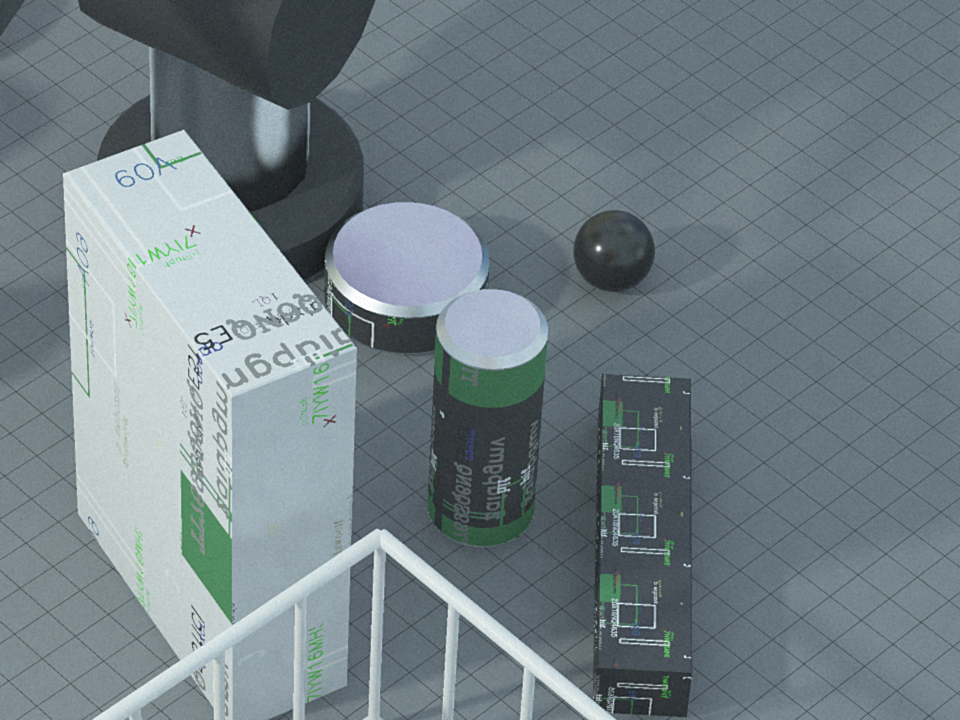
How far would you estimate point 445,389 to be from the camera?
1888 mm

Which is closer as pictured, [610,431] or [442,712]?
[442,712]

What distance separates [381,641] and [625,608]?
13.0cm

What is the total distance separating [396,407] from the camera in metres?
2.022

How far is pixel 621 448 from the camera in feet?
6.436

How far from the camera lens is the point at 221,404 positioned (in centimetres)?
171.9

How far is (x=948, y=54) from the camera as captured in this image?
2231 mm

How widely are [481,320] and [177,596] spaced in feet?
0.634

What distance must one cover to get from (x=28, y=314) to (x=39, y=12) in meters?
0.238

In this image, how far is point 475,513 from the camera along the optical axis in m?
1.936

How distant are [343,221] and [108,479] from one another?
245mm

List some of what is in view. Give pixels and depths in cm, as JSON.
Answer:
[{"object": "box", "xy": [208, 418], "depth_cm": 174.0}, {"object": "can", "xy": [486, 417], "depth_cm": 188.7}]

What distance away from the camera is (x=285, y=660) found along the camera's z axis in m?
1.852

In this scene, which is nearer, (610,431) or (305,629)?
(305,629)

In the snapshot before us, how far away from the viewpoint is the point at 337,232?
206.1cm

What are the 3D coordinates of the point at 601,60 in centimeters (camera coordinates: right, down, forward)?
(6.8, -16.7, 221.5)

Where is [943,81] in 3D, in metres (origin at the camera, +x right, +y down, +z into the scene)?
(0.258, -0.155, 2.215)

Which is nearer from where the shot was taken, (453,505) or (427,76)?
(453,505)
